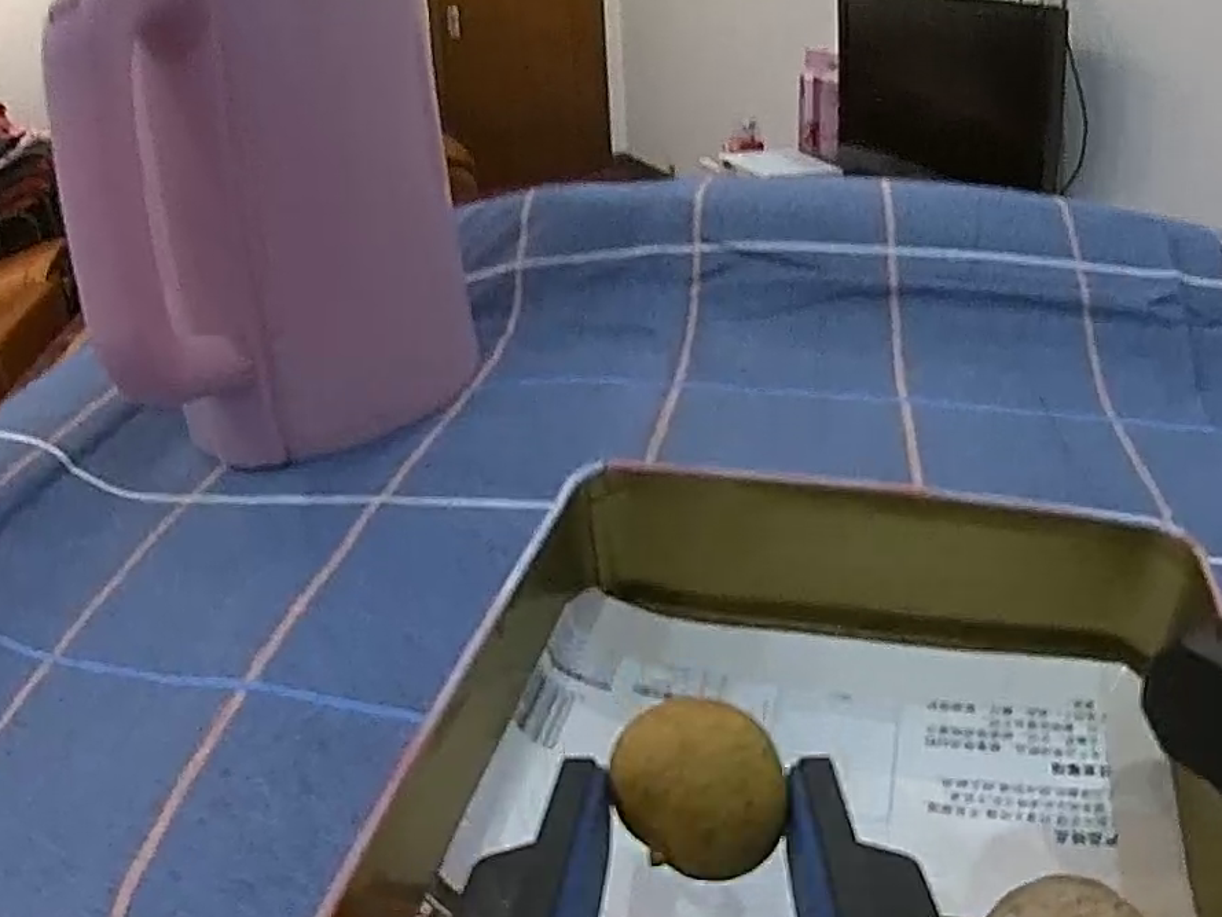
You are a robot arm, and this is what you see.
**Which of the round tan-brown fruit at pixel <700, 788> and the tall pink jug is the camera farther from?**
tall pink jug

**What's the grasp width for the round tan-brown fruit at pixel <700, 788> in cm? Just the number.**
2.3

**What's the spatial distance between the tall pink jug at pixel <241, 94> and the round tan-brown fruit at pixel <700, 788> in cm? Just the number.**
26.7

